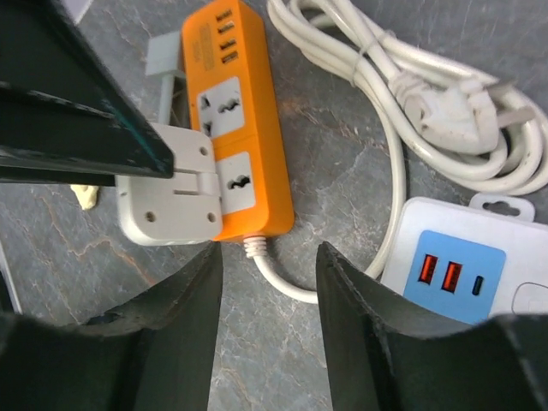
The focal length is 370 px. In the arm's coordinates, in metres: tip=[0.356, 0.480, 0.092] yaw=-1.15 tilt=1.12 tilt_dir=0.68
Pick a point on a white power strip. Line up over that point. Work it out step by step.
White power strip: pixel (479, 265)
Going straight down, the gripper lands at: (332, 255)
Offset right in the picture ≈ 0.076 m
Offset up in the picture ≈ -0.007 m
Picture right, in the arm's axes = (cos(yaw), sin(yaw)) = (cos(-1.15), sin(-1.15)) = (0.408, -0.913)
Picture up, in the arm's axes = (-sin(yaw), cos(yaw)) = (0.913, 0.408)
Move = offset right * picture right + offset up * picture up = 0.076 * (0.408, -0.913) + (-0.007) * (0.913, 0.408) = (0.025, -0.072) m
New position = tip + move = (0.356, 0.480) + (0.025, -0.072) = (0.381, 0.408) m
Distance to move = sqrt(0.025^2 + (-0.072)^2) = 0.076 m
Lined up to begin with (within 0.02 m)? 0.076 >= 0.02, so no
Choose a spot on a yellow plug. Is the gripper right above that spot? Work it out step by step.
Yellow plug: pixel (230, 90)
Going straight down, the gripper lands at: (332, 255)
Offset right in the picture ≈ -0.051 m
Offset up in the picture ≈ 0.102 m
Picture right, in the arm's axes = (cos(yaw), sin(yaw)) = (cos(-1.15), sin(-1.15)) = (0.408, -0.913)
Picture up, in the arm's axes = (-sin(yaw), cos(yaw)) = (0.913, 0.408)
Move = offset right * picture right + offset up * picture up = -0.051 * (0.408, -0.913) + 0.102 * (0.913, 0.408) = (0.072, 0.088) m
New position = tip + move = (0.356, 0.480) + (0.072, 0.088) = (0.428, 0.568) m
Distance to move = sqrt(0.072^2 + 0.088^2) = 0.114 m
Lined up (within 0.02 m)? 0.114 >= 0.02, so no
